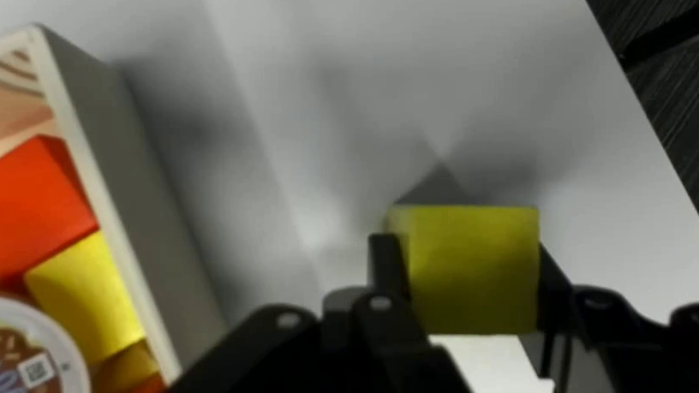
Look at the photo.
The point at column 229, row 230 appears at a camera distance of 0.20 m.
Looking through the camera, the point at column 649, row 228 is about 0.20 m away.
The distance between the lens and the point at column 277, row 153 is 0.20 m.
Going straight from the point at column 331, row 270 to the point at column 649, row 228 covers 0.10 m.
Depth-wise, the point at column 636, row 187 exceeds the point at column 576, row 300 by 0.08 m.
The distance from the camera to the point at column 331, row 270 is 0.20 m.
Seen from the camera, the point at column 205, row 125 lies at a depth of 0.20 m.
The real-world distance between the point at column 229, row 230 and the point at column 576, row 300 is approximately 0.11 m.
